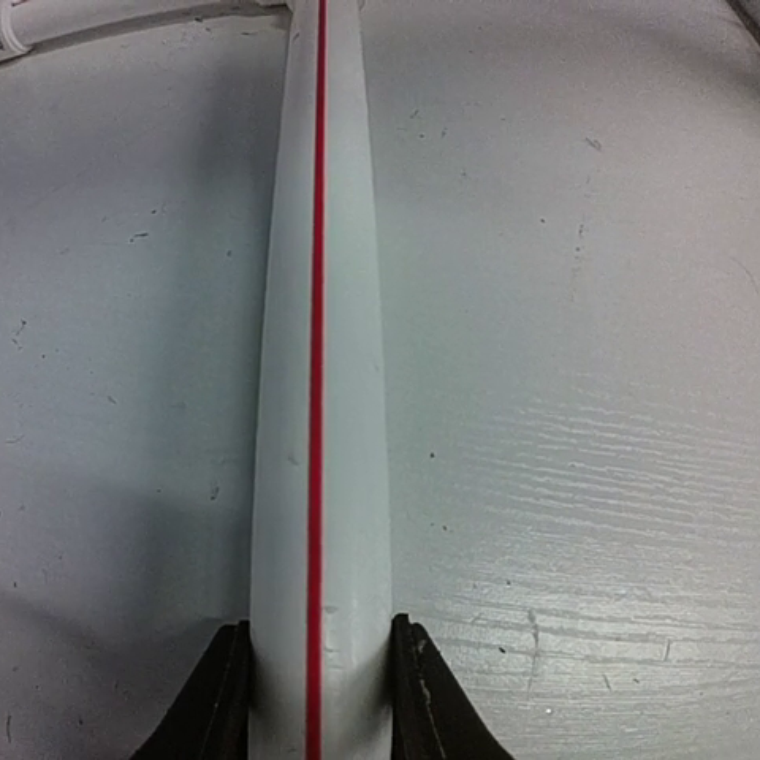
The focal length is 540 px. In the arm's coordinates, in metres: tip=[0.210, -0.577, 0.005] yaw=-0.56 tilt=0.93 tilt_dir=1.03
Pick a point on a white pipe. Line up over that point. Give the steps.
White pipe: at (352, 613)
Where the gripper would land: (329, 642)
Error right in the image ≈ 0.004 m
Error up in the image ≈ 0.005 m
Image right, in the arm's axes = (cos(yaw), sin(yaw)) = (cos(-0.56), sin(-0.56)) = (0.847, -0.531)
Image up, in the arm's axes = (-sin(yaw), cos(yaw)) = (0.531, 0.847)
Move = error right × image right + error up × image up = 0.004 × (0.847, -0.531) + 0.005 × (0.531, 0.847) = (0.006, 0.002) m
New position = tip + move = (0.210, -0.577) + (0.006, 0.002) = (0.216, -0.575) m
Distance to move = √(0.006² + 0.002²) = 0.006 m
Lined up already (within 0.02 m)? 0.006 < 0.02, so yes
